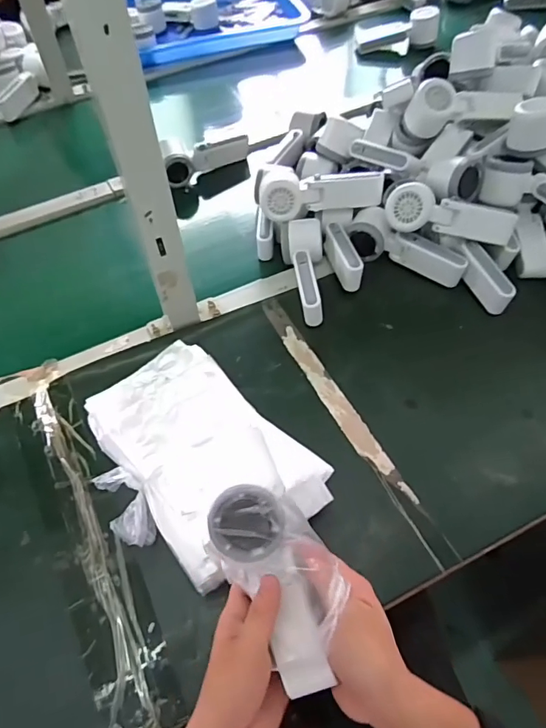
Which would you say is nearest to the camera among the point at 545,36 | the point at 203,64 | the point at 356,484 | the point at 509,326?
the point at 356,484

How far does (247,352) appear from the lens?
60.3 centimetres

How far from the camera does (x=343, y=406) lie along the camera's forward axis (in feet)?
1.86

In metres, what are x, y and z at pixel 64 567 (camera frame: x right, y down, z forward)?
(-0.218, 0.215, 0.452)

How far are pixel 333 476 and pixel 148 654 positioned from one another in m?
0.25

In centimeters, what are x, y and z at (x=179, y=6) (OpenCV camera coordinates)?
(-21.7, -79.1, 114.8)

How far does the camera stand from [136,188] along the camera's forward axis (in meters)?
0.47

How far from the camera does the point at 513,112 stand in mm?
667

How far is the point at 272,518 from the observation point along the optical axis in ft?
1.10

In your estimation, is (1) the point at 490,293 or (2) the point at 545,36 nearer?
(1) the point at 490,293

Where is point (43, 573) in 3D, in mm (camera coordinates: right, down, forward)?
(-239, 219, 449)

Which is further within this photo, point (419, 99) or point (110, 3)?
point (419, 99)

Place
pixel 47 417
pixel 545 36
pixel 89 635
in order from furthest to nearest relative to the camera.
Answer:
pixel 545 36 > pixel 47 417 > pixel 89 635

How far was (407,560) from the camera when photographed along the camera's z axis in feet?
1.51

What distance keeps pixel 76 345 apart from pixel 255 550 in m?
0.65

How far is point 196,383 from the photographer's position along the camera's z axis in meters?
0.51

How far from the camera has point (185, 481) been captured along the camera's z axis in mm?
450

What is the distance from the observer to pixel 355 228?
0.68 meters

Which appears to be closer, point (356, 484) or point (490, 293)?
point (356, 484)

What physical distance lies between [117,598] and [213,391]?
0.23 m

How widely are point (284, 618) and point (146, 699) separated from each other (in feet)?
0.58

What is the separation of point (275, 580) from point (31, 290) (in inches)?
28.68

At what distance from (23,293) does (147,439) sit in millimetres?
526
